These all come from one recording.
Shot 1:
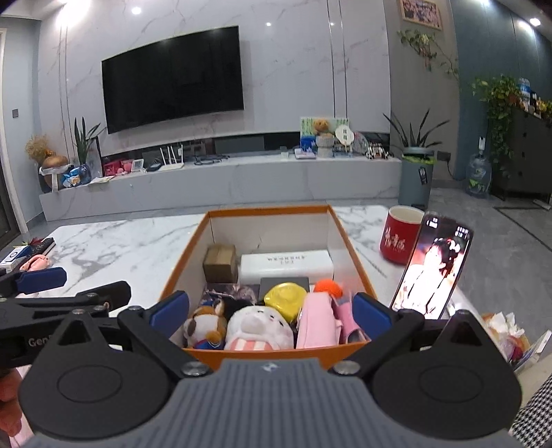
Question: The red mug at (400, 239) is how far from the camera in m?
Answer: 0.43 meters

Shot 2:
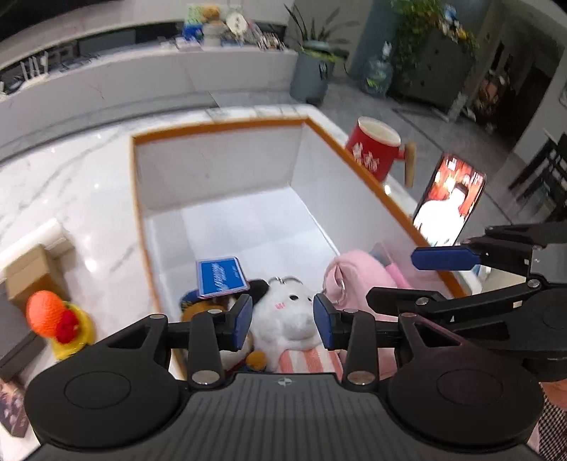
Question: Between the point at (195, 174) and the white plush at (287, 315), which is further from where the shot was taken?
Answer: The point at (195, 174)

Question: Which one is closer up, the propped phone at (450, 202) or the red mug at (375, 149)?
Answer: The propped phone

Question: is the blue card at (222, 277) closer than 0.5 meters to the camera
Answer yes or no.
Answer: Yes

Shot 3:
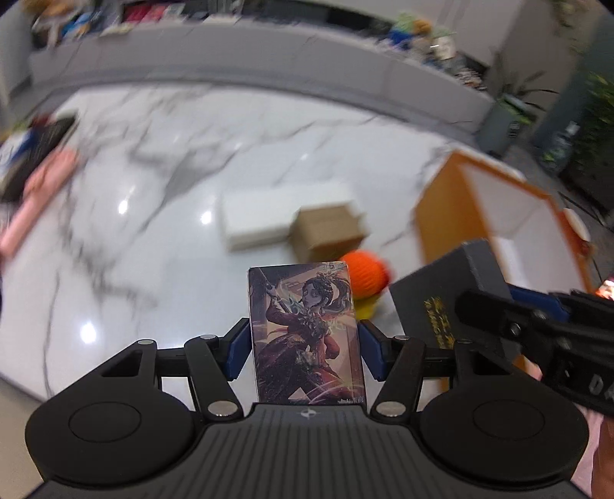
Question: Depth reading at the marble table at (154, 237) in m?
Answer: 0.29 meters

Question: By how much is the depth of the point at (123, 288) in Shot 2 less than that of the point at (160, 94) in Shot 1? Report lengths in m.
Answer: 1.42 meters

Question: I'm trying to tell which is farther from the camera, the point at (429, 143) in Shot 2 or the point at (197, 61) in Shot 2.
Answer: The point at (429, 143) in Shot 2

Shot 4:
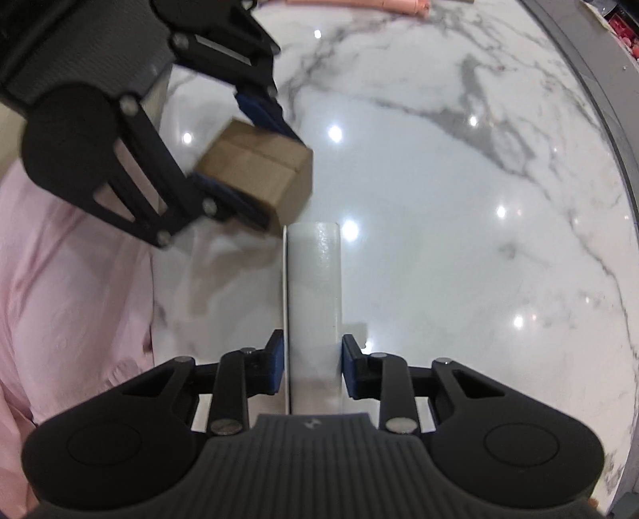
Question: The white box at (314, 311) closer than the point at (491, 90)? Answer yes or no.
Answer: Yes

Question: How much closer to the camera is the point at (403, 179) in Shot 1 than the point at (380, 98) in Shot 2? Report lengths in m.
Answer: 0.52 meters

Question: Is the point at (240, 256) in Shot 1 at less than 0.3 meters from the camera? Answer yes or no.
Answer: No

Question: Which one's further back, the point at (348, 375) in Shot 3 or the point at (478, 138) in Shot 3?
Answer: The point at (478, 138) in Shot 3

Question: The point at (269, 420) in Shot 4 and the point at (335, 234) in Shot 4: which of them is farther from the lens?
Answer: The point at (335, 234) in Shot 4

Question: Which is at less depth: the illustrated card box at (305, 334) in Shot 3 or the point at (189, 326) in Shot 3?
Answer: The illustrated card box at (305, 334) in Shot 3

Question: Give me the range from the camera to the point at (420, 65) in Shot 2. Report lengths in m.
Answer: 1.98 meters

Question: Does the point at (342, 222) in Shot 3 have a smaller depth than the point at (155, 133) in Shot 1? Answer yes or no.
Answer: Yes

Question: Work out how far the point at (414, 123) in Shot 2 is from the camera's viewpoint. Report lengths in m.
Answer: 2.04 meters

